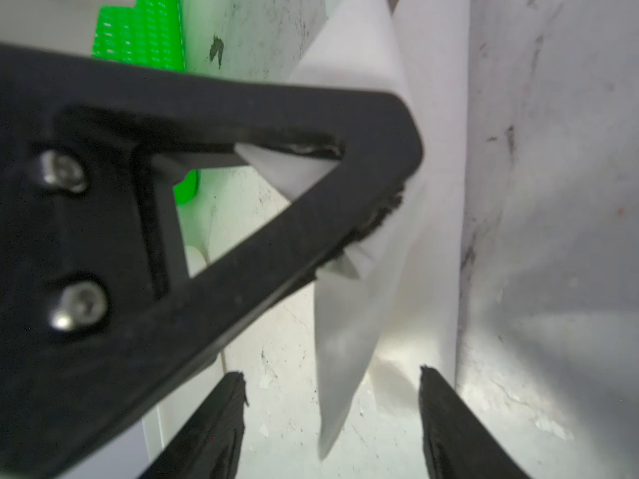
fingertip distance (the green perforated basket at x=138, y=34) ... 330 millimetres
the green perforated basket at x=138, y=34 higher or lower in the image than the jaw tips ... higher
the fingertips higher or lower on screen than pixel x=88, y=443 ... higher
